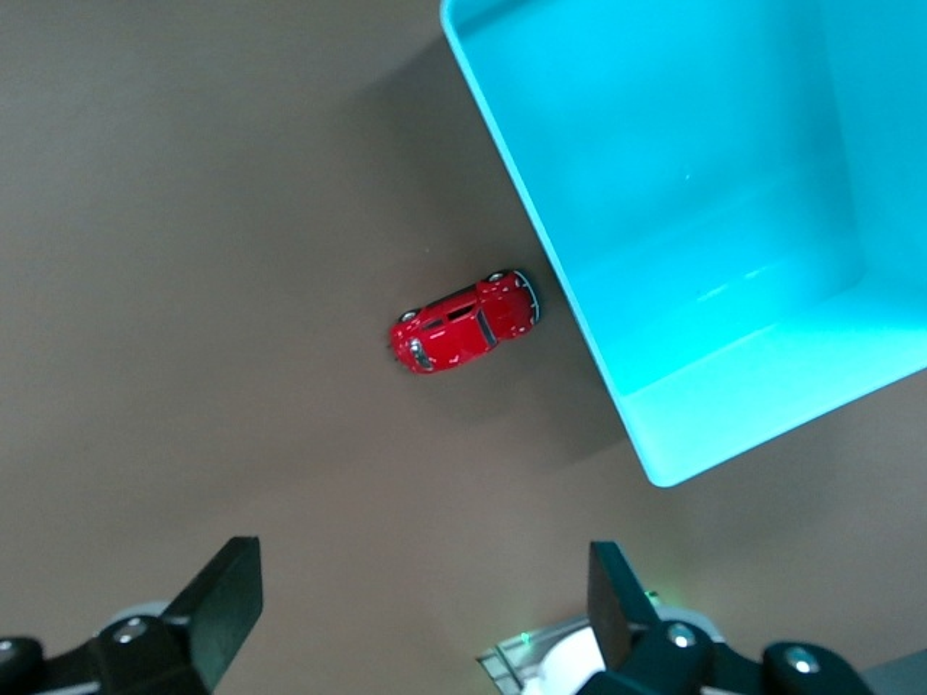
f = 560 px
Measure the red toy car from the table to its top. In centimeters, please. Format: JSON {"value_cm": 2.5}
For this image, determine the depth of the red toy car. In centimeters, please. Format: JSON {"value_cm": 36.3}
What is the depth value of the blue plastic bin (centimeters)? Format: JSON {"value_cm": 37.6}
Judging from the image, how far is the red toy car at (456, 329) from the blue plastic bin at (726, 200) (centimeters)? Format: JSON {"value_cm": 20.2}
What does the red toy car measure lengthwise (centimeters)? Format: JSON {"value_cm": 10.0}
